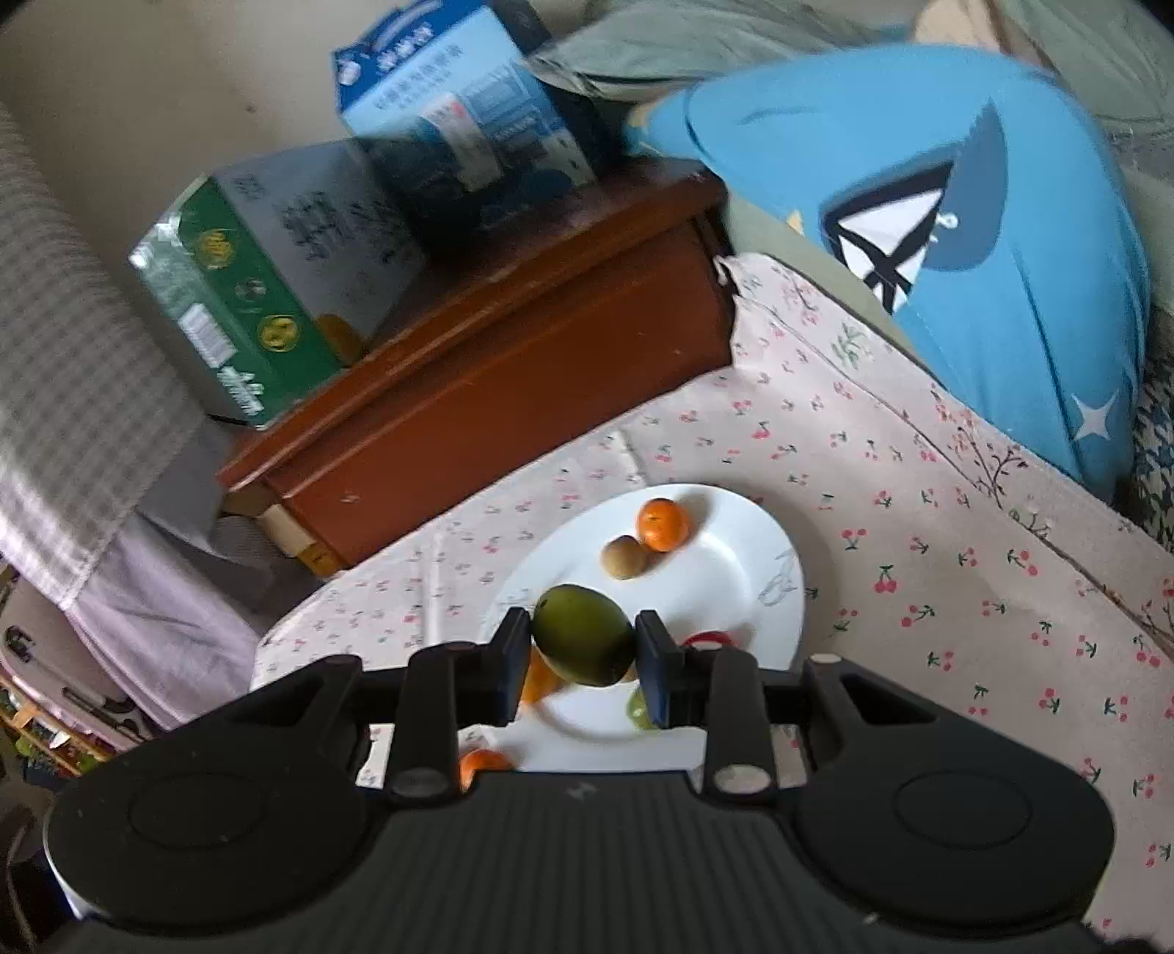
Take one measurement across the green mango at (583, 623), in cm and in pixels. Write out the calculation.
Actual size ≈ 2.5 cm
Opposite edges: (583, 587), (583, 685)
Size in the image = 685 − 587 = 98 px
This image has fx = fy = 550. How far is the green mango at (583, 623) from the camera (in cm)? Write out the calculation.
Distance = focal length × actual size / size in the image = 550 × 2.5 / 98 = 14.0 cm
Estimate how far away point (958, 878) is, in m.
0.03
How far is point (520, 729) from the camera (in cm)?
28.7
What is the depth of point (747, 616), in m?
0.28
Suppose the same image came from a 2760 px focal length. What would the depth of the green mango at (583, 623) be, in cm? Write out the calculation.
Distance = focal length × actual size / size in the image = 2760 × 2.5 / 98 = 70.4 cm
